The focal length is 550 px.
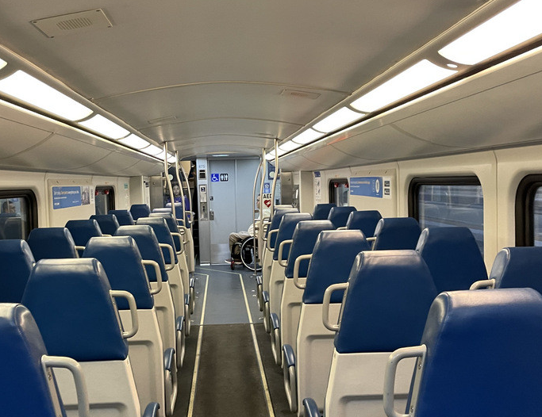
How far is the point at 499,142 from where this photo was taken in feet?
13.7

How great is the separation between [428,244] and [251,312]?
5.16 meters

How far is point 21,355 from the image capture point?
4.36ft

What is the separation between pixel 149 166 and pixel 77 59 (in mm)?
8412

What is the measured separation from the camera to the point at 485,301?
142 centimetres

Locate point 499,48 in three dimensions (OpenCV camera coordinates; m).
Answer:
(1.02, -0.72, 2.58)

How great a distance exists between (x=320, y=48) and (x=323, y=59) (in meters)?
0.25

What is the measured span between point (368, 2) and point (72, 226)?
5.19 metres

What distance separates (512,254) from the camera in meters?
2.66

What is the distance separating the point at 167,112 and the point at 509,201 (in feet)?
10.5

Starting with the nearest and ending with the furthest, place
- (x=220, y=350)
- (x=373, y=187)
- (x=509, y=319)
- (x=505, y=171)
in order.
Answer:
(x=509, y=319), (x=505, y=171), (x=220, y=350), (x=373, y=187)

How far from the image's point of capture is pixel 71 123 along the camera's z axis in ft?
15.9

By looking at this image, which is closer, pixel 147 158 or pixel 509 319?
pixel 509 319

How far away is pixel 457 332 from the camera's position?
4.56 feet

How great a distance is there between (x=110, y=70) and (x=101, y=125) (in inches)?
81.8

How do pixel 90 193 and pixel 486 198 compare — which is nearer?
pixel 486 198

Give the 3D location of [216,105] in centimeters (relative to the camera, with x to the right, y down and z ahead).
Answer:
(-54, -101, 537)

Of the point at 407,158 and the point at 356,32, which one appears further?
the point at 407,158

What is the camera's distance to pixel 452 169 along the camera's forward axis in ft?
18.3

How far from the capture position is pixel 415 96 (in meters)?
4.19

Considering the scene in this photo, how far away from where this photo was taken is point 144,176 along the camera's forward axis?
13.6 meters

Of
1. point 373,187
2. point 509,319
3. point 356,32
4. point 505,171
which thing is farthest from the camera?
point 373,187

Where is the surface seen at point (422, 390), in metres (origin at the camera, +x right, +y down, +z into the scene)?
(0.38, 0.46, 1.41)
